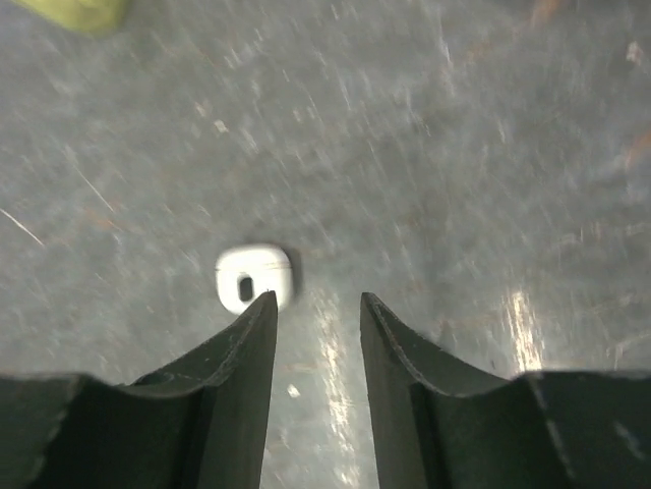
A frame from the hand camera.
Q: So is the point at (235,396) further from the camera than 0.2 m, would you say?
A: No.
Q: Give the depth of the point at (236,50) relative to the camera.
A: It's 0.306 m away.
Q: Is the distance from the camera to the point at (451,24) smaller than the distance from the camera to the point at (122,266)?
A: Yes.
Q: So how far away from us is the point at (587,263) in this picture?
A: Approximately 0.219 m.
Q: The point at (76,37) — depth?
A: I'd say 0.368 m.
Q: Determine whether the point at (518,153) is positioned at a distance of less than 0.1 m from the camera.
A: No.
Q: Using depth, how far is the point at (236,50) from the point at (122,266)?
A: 0.198 m or so.
